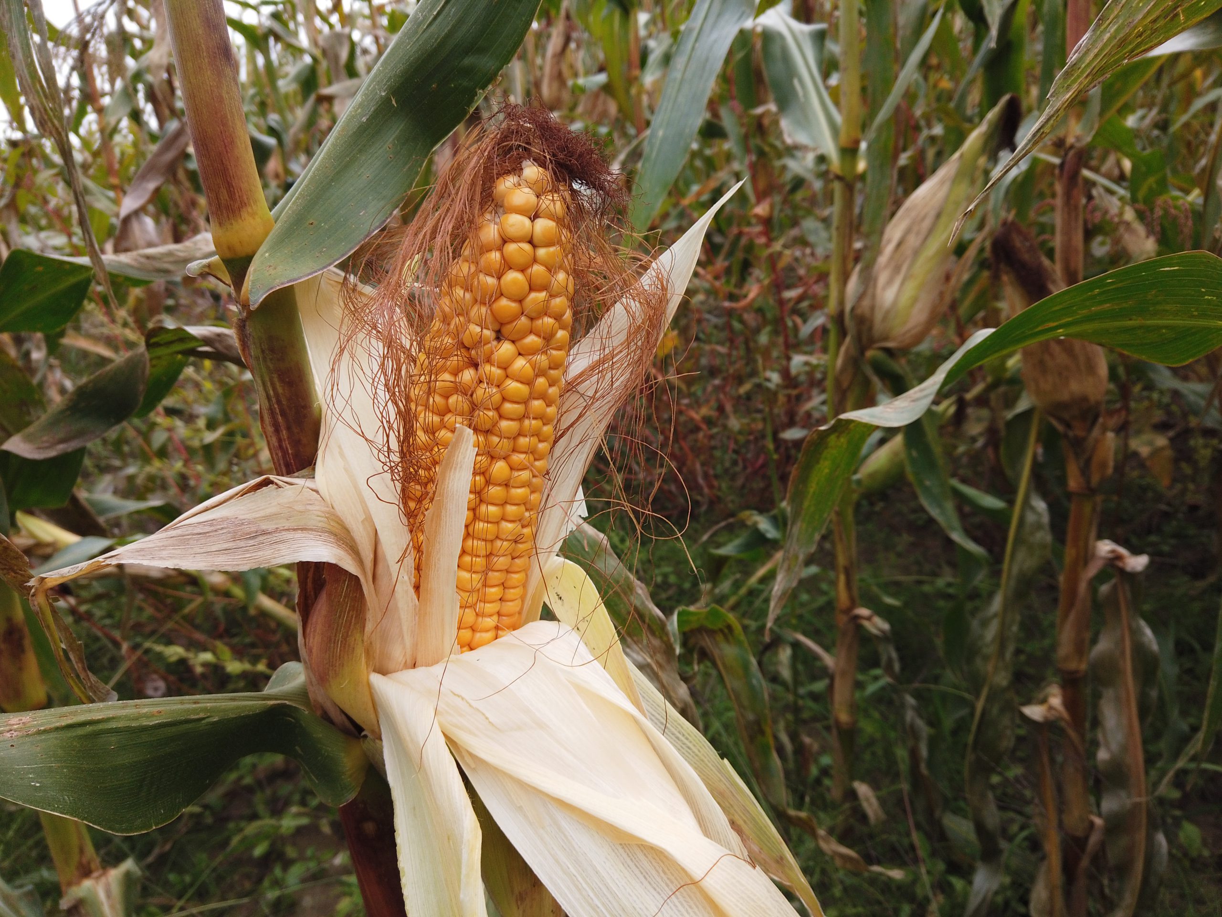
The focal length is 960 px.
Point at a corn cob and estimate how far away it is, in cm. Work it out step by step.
Location: (500, 389)
Endpoints: (478, 645), (526, 165)
Size in pixels = sqrt((526 - 478)**2 + (645 - 165)**2) = 482 px
Real size ~ 16.6 cm
Distance = focal length * real size / size in pixels = 960 * 16.6 / 482 = 33.1 cm
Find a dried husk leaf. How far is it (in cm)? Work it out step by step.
Location: (593, 394)
Endpoints: (523, 618), (740, 181)
Size in pixels = sqrt((740 - 523)**2 + (618 - 181)**2) = 488 px
Real size ~ 19.0 cm
Distance = focal length * real size / size in pixels = 960 * 19.0 / 488 = 37.4 cm
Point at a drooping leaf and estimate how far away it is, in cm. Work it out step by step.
Location: (740, 691)
Endpoints: (705, 608), (786, 806)
Size in pixels = sqrt((786 - 705)**2 + (806 - 608)**2) = 214 px
Real size ~ 11.9 cm
Distance = focal length * real size / size in pixels = 960 * 11.9 / 214 = 53.4 cm
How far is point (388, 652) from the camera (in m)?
0.331
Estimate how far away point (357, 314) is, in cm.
35.3
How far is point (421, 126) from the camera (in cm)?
32.0
